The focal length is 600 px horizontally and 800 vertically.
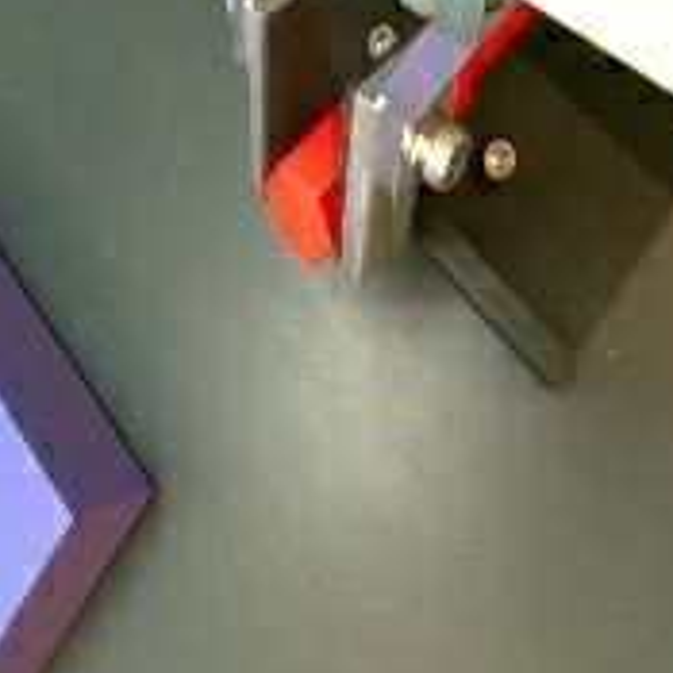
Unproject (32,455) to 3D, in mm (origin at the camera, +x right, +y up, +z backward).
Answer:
(-98, -29, -187)

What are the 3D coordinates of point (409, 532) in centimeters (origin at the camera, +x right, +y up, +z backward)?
(2.5, -5.1, -21.2)

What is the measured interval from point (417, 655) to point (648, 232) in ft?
0.416

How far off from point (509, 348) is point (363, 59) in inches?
3.56

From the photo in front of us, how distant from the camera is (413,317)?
214mm

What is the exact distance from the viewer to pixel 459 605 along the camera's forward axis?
0.207m

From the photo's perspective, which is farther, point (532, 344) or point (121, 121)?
point (121, 121)

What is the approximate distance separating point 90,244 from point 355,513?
13.8cm

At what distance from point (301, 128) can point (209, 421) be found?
10.8cm

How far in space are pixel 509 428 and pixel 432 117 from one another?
11.0cm

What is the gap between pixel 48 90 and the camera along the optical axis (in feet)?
0.839

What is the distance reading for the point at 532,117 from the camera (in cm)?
20.0

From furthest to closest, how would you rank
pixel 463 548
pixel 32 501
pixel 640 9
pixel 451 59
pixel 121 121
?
pixel 121 121
pixel 463 548
pixel 32 501
pixel 451 59
pixel 640 9

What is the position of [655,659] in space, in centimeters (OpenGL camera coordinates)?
(9.7, -7.4, -19.2)

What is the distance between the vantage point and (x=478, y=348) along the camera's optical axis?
20.8cm

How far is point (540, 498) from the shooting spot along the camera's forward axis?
0.202 metres

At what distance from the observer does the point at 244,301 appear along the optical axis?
0.753 ft

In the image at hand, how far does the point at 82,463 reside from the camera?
205 millimetres

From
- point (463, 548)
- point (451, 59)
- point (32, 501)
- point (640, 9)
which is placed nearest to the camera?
point (640, 9)

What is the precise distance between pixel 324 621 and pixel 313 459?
4.3 cm

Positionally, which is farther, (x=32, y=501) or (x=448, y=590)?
(x=448, y=590)

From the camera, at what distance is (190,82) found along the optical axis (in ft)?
0.782

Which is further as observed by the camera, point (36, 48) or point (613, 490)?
point (36, 48)
